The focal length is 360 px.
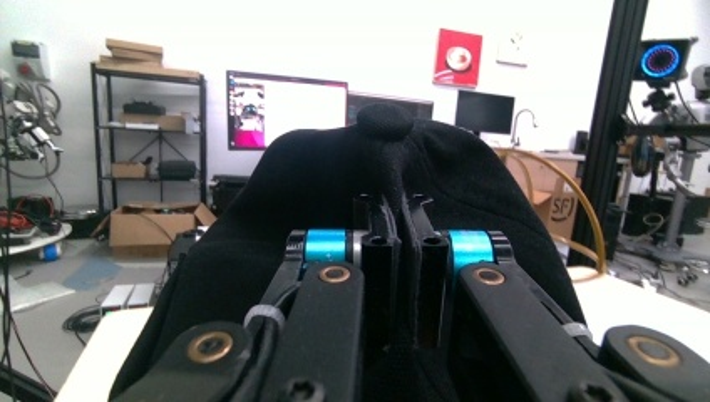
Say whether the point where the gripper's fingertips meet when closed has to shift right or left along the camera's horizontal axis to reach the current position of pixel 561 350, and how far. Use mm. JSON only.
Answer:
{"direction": "right", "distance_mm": 20}

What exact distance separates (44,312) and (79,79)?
1.84 meters

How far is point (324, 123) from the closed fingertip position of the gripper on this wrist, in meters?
1.84

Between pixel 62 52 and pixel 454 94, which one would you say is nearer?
pixel 62 52

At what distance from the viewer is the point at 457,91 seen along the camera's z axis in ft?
11.28

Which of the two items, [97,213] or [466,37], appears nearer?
[97,213]

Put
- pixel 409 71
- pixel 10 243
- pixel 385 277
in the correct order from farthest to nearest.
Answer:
pixel 409 71 → pixel 10 243 → pixel 385 277

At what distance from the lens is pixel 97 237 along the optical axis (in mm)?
2592

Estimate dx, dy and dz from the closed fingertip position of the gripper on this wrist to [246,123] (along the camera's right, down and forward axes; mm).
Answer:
(-526, -377, 1617)

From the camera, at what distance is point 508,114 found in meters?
3.49

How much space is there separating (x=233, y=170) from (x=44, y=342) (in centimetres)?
181.9

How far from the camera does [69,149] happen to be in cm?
270.1

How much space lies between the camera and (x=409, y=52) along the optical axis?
3.23m

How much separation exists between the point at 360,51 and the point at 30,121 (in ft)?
7.80

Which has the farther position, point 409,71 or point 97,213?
point 409,71

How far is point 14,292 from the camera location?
178.9 cm

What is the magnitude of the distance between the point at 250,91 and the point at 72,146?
1.91 meters

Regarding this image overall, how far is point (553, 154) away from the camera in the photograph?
3.46m

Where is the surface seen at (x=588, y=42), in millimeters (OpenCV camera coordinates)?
(2341, -1586, 3619)

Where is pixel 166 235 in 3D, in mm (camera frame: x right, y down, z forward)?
(-1205, 221, 2312)

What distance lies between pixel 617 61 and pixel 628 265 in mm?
2380

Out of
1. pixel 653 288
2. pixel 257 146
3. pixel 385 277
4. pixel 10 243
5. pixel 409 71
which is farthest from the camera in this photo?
pixel 409 71

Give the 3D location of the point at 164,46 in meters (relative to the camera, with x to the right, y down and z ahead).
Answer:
(-1.443, -1.172, 2.736)

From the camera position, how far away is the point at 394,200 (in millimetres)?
113

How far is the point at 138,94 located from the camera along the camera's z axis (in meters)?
2.86

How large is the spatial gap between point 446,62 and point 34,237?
3374mm

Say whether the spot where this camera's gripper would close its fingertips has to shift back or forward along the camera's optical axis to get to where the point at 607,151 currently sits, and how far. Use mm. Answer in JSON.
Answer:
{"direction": "forward", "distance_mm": 1301}
